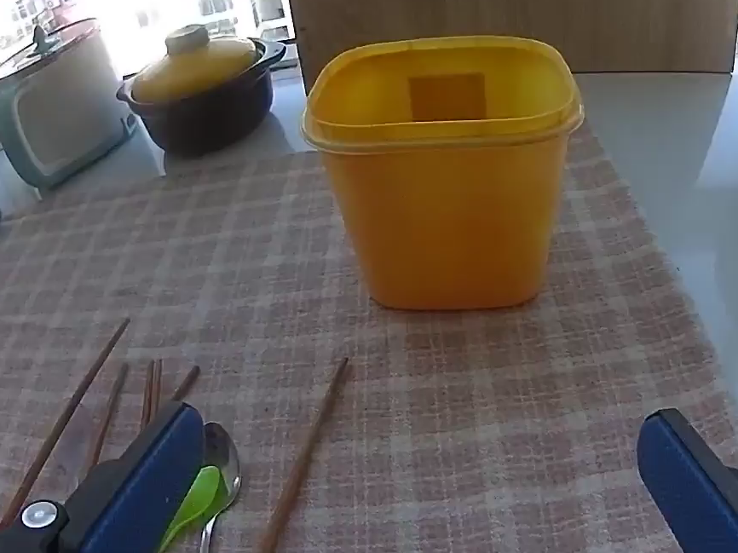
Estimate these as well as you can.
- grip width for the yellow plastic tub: 11.9 centimeters
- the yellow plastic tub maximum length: 17.3 centimeters
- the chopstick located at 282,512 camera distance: 24.8 centimeters
